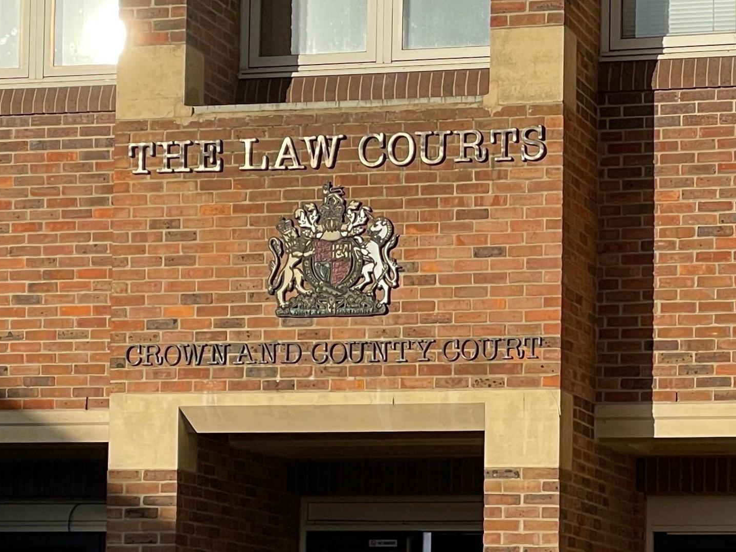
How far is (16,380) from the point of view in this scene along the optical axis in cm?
1206

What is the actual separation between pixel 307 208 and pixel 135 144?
3.94ft

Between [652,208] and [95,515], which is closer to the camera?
[652,208]

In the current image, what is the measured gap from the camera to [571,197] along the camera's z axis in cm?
1103

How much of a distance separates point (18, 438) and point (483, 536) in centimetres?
315

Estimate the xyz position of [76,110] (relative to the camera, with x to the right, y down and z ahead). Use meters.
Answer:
(-1.93, -1.10, 12.28)

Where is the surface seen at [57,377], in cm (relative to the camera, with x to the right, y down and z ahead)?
(-202, 66, 1200)

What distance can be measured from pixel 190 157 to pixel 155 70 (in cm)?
62

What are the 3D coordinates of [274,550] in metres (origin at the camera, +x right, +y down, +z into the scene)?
(-0.65, 1.89, 12.78)

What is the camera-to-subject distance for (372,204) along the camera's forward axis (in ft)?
36.7

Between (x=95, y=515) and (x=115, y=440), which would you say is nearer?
(x=115, y=440)

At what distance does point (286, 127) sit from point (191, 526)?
99.5 inches

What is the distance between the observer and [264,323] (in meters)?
11.2

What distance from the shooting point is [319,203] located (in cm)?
1128

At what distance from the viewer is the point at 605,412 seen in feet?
37.1

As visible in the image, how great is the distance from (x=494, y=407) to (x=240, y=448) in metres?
2.14

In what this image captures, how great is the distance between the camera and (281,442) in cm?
1186

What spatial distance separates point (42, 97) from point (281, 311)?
2.48 meters

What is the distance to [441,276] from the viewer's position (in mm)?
10996

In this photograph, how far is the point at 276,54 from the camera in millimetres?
12316
